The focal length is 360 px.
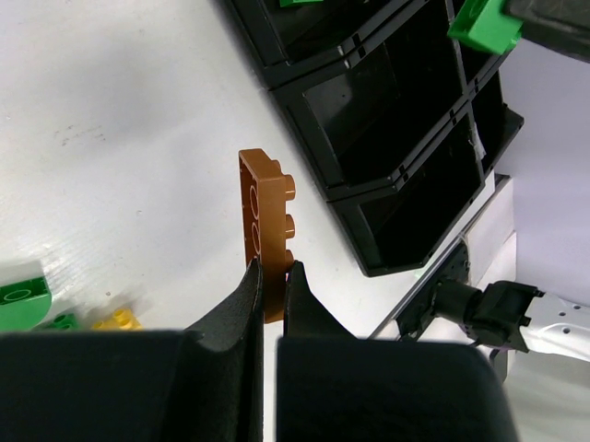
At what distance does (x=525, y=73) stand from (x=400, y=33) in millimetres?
321

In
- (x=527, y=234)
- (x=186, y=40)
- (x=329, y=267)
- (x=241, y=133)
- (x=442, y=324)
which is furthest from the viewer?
(x=527, y=234)

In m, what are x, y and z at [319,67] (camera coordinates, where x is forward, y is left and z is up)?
(0.264, -0.019, 0.114)

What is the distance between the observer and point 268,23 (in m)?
0.251

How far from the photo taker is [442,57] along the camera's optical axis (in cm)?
35.0

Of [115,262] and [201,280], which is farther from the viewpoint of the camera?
[201,280]

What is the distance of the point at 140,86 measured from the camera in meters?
0.247

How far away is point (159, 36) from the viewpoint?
0.247m

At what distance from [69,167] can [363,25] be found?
0.225m

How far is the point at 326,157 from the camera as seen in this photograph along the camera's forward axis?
321 millimetres

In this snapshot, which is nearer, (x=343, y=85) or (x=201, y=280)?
(x=201, y=280)

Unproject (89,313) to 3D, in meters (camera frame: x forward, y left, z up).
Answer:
(0.258, 0.147, -0.065)

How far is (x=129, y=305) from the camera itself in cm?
27.5

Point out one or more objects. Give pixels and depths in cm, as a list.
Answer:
- table [120, 138]: 24.6 cm
- orange brick [265, 221]: 12.3 cm

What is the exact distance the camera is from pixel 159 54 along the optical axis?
25.0cm

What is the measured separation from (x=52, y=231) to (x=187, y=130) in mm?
116

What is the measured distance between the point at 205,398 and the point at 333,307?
40.0cm

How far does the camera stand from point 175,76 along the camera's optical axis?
260 mm
